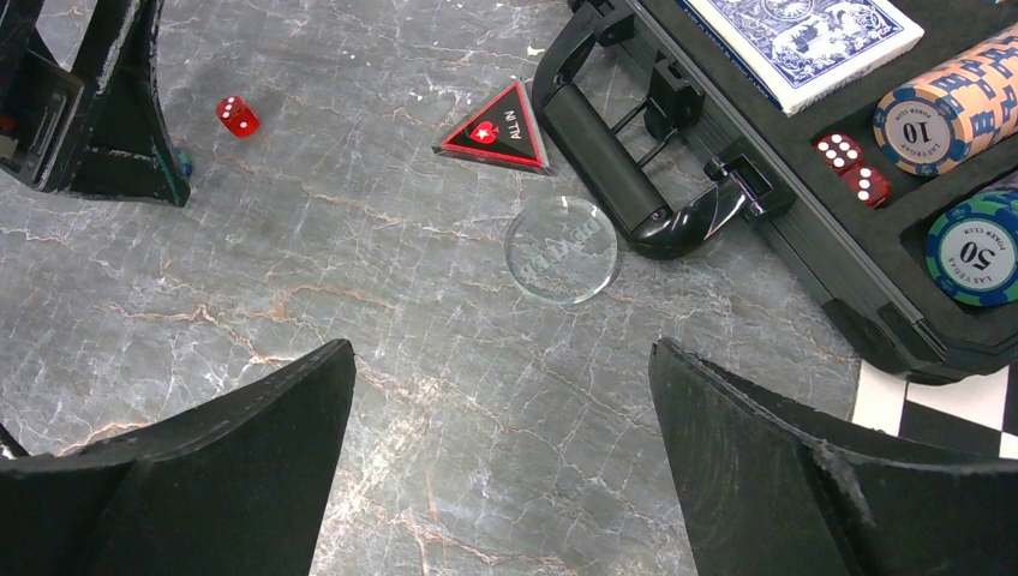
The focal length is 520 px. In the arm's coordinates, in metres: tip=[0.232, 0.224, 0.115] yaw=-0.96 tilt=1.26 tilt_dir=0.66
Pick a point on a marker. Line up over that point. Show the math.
Marker: at (492, 131)
Going straight down, the gripper lands at: (531, 403)
Error right in the picture ≈ -0.019 m
Error up in the picture ≈ 0.151 m
Picture right, in the arm's axes = (cos(yaw), sin(yaw)) = (cos(-0.96), sin(-0.96)) = (0.574, -0.819)
Picture up, in the arm's axes = (-sin(yaw), cos(yaw)) = (0.819, 0.574)
Move = error right × picture right + error up × picture up = -0.019 × (0.574, -0.819) + 0.151 × (0.819, 0.574) = (0.113, 0.102) m
Goal = tip + move = (0.232, 0.224) + (0.113, 0.102) = (0.345, 0.326) m
Length of the move = √(0.113² + 0.102²) = 0.152 m
Lined up already (within 0.02 m)? 0.152 ≥ 0.02, so no
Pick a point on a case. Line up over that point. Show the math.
Case: at (830, 282)
Going straight down, the gripper lands at: (531, 403)
Error right in the picture ≈ 0.131 m
Error up in the picture ≈ 0.044 m
Picture right, in the arm's axes = (cos(yaw), sin(yaw)) = (cos(-0.96), sin(-0.96)) = (0.574, -0.819)
Picture up, in the arm's axes = (-sin(yaw), cos(yaw)) = (0.819, 0.574)
Move = error right × picture right + error up × picture up = 0.131 × (0.574, -0.819) + 0.044 × (0.819, 0.574) = (0.111, -0.082) m
Goal = tip + move = (0.232, 0.224) + (0.111, -0.082) = (0.343, 0.142) m
Length of the move = √(0.111² + (-0.082)²) = 0.138 m
Lined up already (within 0.02 m)? 0.138 ≥ 0.02, so no
